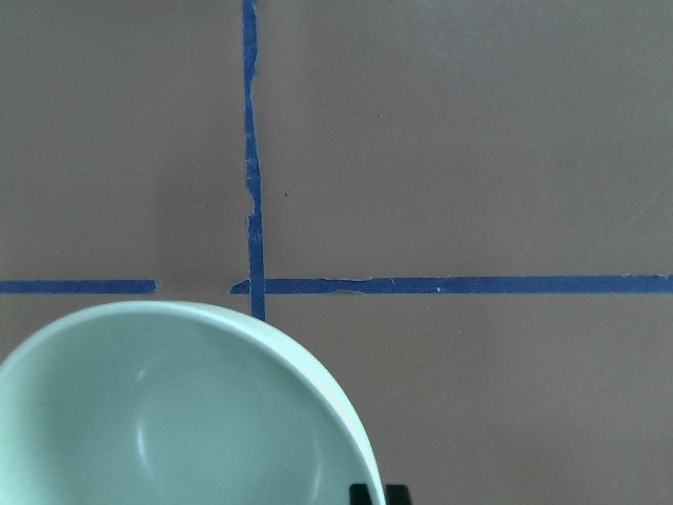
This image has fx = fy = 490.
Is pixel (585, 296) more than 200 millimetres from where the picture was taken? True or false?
true
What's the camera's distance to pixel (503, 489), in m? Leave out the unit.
0.286
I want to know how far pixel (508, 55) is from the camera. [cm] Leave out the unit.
27.4
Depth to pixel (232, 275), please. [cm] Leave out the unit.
31.6
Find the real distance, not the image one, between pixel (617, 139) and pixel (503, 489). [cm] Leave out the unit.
21.0
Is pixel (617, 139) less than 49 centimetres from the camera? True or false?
true
